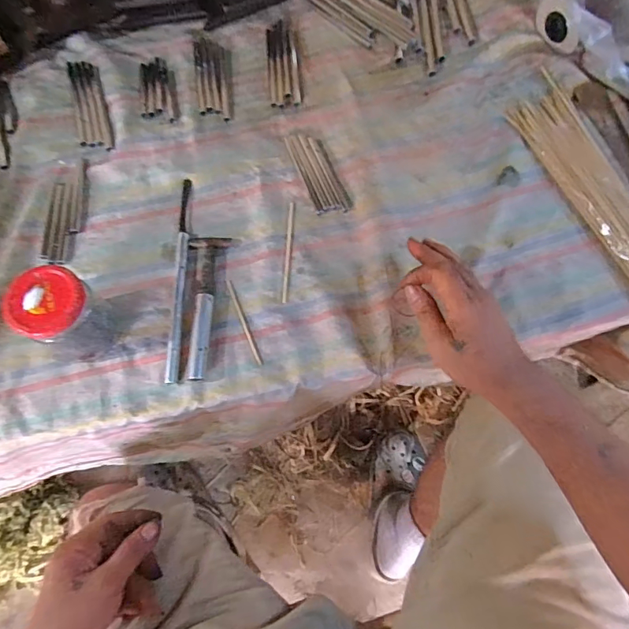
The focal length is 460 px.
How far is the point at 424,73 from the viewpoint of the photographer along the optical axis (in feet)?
1.908

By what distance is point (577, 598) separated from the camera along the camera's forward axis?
422 millimetres

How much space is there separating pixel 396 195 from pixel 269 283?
0.578 feet

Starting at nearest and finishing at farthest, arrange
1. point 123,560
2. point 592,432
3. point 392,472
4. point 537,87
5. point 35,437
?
point 592,432 → point 123,560 → point 35,437 → point 537,87 → point 392,472

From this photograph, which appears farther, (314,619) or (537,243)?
(537,243)

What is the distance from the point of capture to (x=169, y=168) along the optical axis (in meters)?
0.546

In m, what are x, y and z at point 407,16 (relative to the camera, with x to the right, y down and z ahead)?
(0.122, -0.392, 0.604)

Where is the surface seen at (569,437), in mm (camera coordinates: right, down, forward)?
(198, 96, 357)

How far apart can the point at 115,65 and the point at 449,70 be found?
42.6 cm

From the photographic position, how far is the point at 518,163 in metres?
0.534

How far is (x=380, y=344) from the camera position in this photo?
1.551 ft

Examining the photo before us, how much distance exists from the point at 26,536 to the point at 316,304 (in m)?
0.777

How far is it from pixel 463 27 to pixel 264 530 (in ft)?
2.958

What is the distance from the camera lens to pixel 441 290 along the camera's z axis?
15.81 inches

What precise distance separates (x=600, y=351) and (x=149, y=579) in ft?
1.729

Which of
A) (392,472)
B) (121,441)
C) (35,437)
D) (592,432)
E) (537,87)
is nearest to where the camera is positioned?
(592,432)

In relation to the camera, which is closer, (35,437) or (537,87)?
(35,437)

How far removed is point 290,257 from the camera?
508mm

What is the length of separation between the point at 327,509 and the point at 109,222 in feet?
2.250

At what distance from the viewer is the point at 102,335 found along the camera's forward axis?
460 mm

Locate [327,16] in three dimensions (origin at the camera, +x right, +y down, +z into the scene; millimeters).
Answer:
(17, -400, 618)

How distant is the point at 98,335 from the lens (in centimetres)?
45.5

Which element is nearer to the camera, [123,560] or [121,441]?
[123,560]
